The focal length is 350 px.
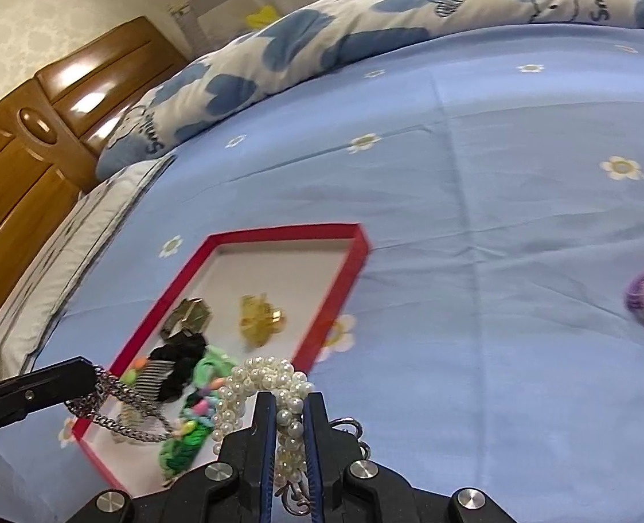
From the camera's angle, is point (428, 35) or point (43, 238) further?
point (43, 238)

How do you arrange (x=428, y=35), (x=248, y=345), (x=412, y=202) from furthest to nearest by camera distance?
(x=428, y=35)
(x=412, y=202)
(x=248, y=345)

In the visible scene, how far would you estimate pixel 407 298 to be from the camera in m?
0.262

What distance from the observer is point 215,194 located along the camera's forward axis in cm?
56.1

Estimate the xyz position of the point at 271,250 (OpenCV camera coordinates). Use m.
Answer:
(-0.054, -0.012, 0.378)

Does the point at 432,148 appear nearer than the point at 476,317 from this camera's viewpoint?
No

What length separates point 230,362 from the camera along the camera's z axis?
259 mm

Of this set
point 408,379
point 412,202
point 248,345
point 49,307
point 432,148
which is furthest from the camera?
point 49,307

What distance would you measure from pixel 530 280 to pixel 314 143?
0.396 meters

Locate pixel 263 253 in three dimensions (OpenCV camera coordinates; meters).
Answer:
(-0.063, -0.009, 0.380)

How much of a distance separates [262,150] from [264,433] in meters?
0.575

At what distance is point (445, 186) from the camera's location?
33.4cm

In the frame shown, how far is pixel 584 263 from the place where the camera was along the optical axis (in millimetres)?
213

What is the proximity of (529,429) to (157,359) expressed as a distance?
309 millimetres

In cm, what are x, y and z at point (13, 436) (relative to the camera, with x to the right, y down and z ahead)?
(-47.6, 25.4, 33.7)

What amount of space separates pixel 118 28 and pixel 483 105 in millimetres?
1624

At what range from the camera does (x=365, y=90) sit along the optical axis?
61.7cm

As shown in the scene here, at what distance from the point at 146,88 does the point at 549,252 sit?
160.2cm

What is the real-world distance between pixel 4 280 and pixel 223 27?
1.486 m

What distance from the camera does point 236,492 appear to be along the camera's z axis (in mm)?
68

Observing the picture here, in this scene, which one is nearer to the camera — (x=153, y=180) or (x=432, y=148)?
(x=432, y=148)

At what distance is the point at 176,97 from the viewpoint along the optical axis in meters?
0.887

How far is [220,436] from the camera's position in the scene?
120 mm
